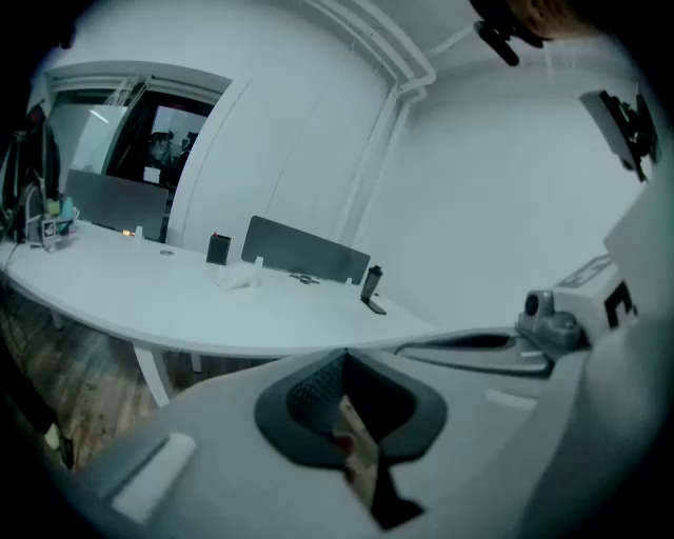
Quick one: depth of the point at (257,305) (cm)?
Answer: About 44.1 cm from the camera.
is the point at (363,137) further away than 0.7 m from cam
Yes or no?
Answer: Yes
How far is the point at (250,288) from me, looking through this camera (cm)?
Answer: It's about 52.2 cm away.
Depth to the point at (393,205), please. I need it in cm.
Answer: It's 119.4 cm away.
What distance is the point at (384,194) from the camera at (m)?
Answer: 1.267 m from the camera.
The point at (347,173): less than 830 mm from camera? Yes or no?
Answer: No
